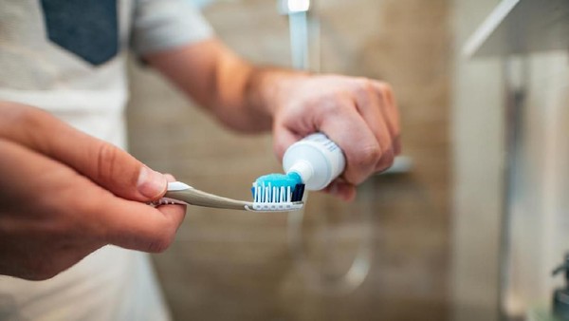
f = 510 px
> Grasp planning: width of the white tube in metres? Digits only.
0.037
